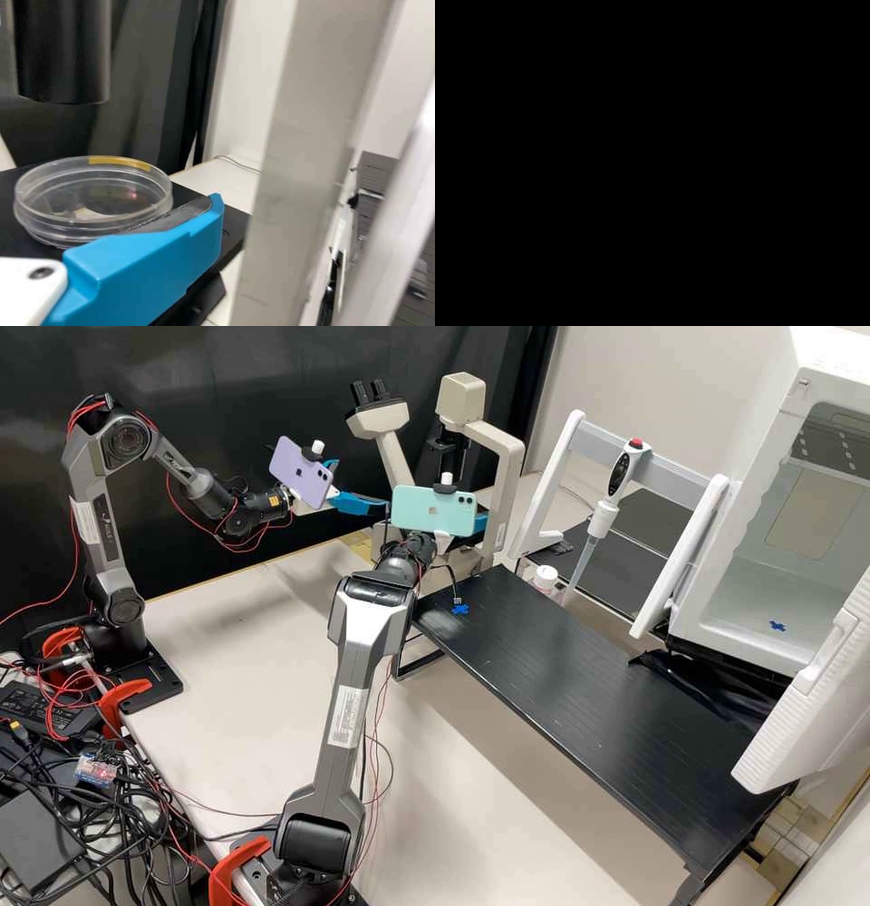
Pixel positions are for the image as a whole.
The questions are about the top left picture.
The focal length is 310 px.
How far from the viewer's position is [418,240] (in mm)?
137

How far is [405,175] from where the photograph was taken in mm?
143

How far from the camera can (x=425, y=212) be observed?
13.6 centimetres

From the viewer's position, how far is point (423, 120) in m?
0.14

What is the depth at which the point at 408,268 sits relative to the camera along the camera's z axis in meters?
0.14
